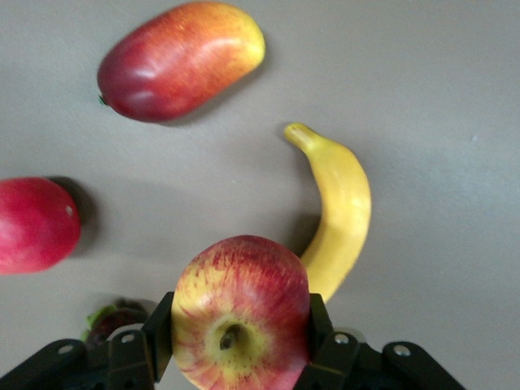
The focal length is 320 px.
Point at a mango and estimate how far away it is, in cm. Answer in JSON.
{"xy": [179, 61], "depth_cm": 20.2}
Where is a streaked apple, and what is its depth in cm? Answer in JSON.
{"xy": [240, 284], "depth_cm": 12.8}
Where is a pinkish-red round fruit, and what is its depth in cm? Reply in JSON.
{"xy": [32, 223], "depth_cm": 21.7}
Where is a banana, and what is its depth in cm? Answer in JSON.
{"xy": [340, 211], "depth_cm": 24.0}
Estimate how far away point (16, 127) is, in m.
0.262
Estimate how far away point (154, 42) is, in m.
0.200
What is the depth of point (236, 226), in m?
0.281
